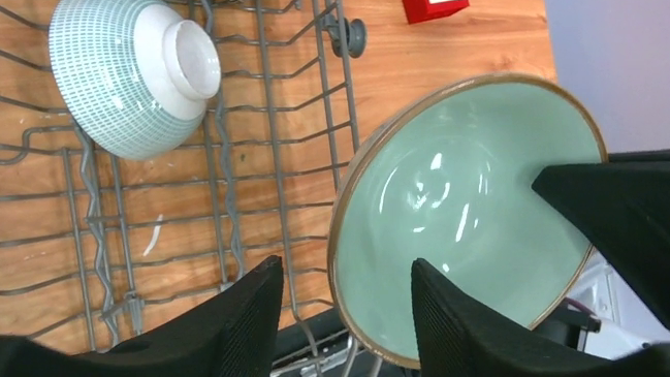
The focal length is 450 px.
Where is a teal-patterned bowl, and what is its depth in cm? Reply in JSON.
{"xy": [133, 55], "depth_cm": 25.1}
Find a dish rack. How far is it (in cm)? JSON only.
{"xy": [33, 220], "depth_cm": 30.4}
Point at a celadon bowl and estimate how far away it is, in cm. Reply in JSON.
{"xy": [437, 201], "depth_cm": 19.5}
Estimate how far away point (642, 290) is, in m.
0.168
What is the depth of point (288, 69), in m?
0.402
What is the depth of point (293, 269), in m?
0.401
